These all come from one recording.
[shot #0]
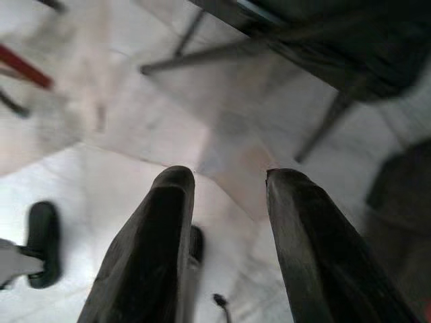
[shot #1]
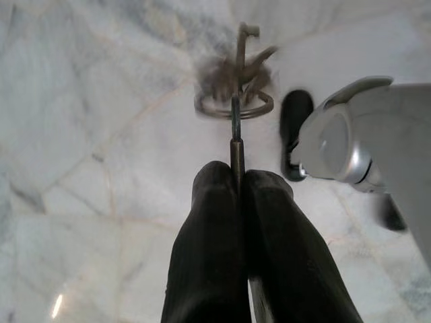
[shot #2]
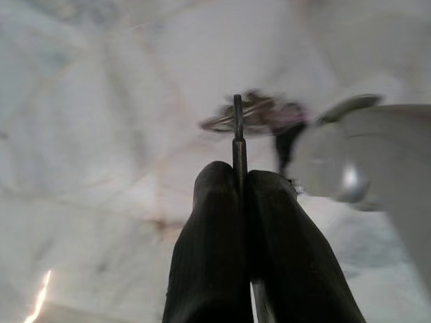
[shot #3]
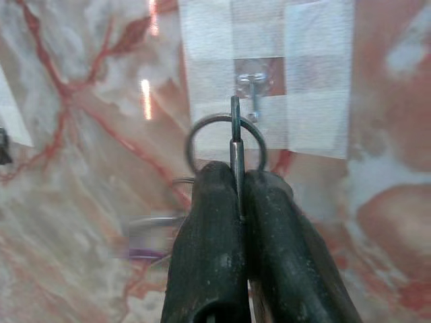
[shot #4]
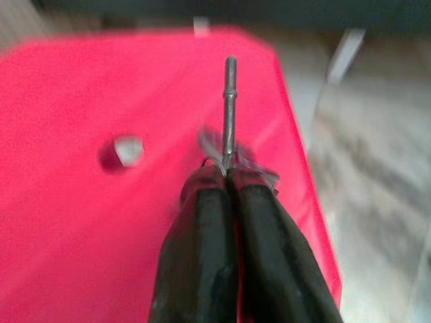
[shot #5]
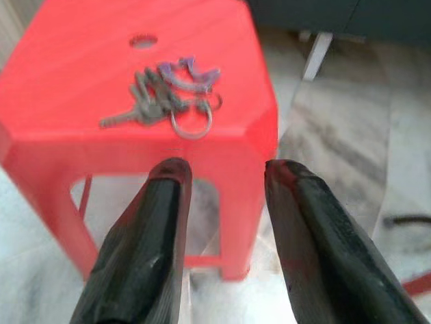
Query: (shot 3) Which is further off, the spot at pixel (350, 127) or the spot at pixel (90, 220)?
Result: spot at pixel (90, 220)
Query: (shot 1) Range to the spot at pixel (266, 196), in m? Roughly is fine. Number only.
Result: 0.07
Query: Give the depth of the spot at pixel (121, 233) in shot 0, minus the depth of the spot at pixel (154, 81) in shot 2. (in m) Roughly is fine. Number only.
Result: -0.51
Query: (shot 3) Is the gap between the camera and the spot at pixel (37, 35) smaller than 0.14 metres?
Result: no
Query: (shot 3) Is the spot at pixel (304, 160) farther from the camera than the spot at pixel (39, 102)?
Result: no
